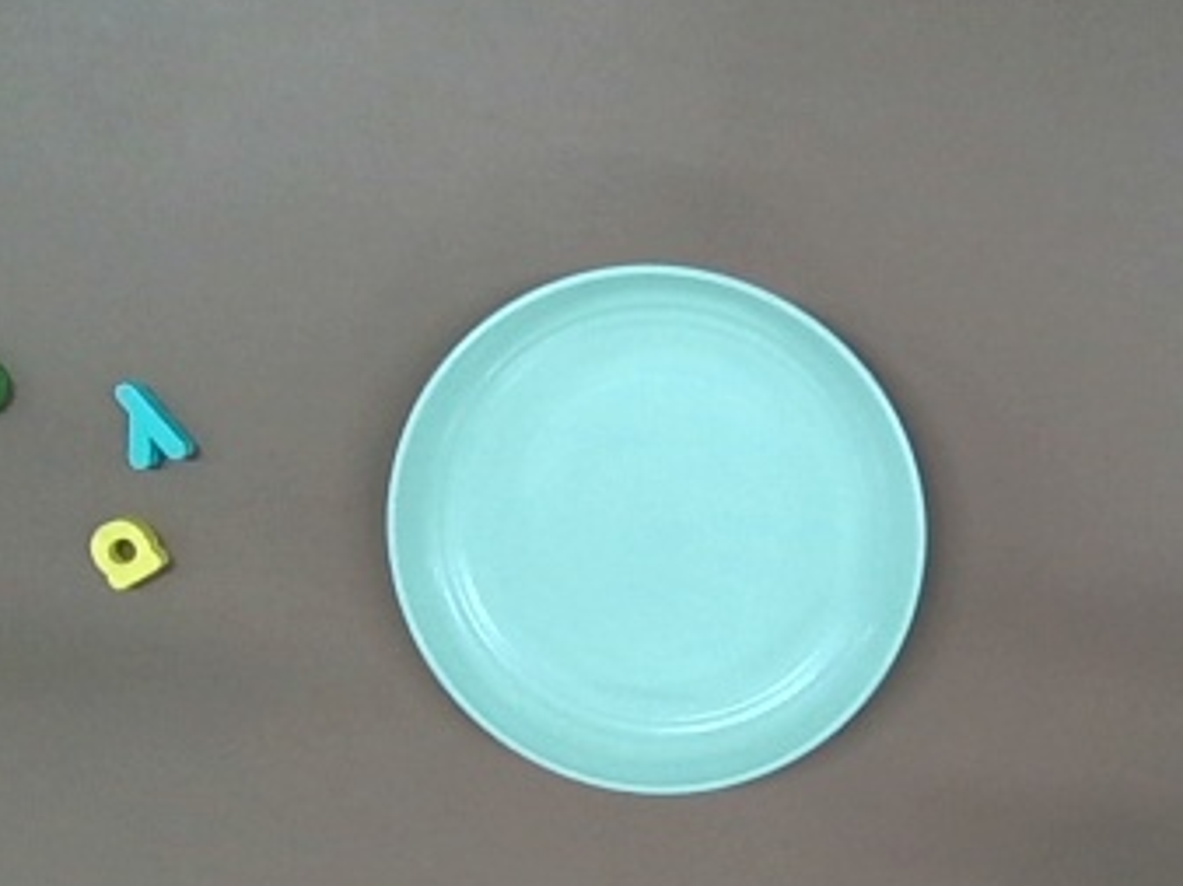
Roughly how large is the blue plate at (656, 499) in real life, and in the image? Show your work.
Actual size ≈ 19.8 cm
Edge pixels: (466, 338), (845, 717)
Size in pixels = sqrt((845 - 466)^2 + (717 - 338)^2) = 536 px
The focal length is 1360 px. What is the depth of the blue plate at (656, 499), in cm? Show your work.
Distance from the camera = focal length * actual size / size in pixels = 1360 * 19.8 / 536 = 50.2 cm
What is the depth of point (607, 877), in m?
0.57
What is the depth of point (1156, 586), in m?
0.52
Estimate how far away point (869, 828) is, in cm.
55.5
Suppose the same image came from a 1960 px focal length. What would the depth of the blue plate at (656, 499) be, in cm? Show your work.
Distance from the camera = focal length * actual size / size in pixels = 1960 * 19.8 / 536 = 72.4 cm
